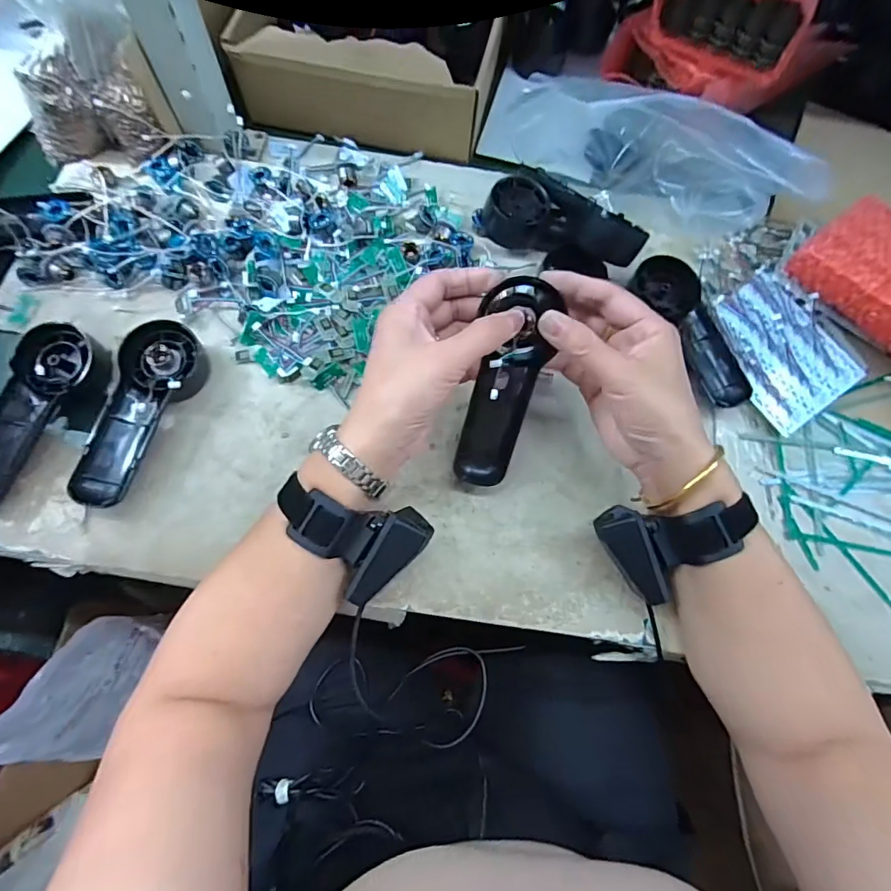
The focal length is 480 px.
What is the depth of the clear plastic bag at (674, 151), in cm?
44.7
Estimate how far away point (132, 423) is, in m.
0.361
